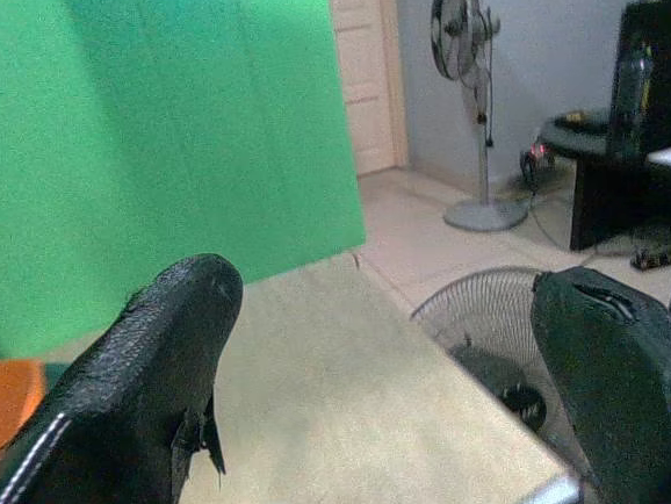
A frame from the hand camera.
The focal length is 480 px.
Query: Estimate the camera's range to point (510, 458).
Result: Somewhere near 30.1 cm.
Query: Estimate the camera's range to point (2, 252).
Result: Somewhere near 46.8 cm.
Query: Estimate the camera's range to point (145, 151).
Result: Somewhere near 47.9 cm.
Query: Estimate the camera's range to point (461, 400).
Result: Somewhere near 35.1 cm.
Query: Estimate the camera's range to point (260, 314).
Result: Somewhere near 51.2 cm.
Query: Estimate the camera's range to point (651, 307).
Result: Somewhere near 7.4 cm.
